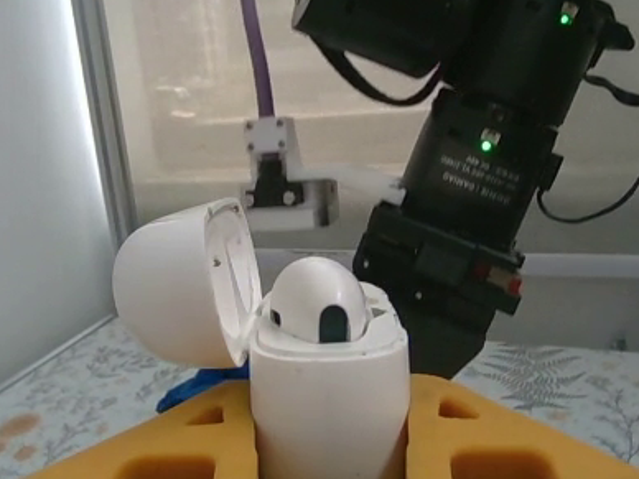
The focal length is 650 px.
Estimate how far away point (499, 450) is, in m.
0.072
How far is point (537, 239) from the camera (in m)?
0.787
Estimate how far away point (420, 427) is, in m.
0.077
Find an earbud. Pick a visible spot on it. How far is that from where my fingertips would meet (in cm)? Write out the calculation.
Where the fingertips would meet: pixel (332, 417), depth ~ 9.3 cm
Earbud: pixel (317, 306), depth ~ 7.9 cm
Ahead = object depth - fingertip depth = 7.9 - 9.3 = -1.4 cm
Right of the fingertips ~ -0.2 cm
Down from the fingertips ~ -1.9 cm
Total distance = sqrt(ahead**2 + right**2 + down**2) = sqrt((-1.4)**2 + (-0.2)**2 + (-1.9)**2) = 2.4 cm
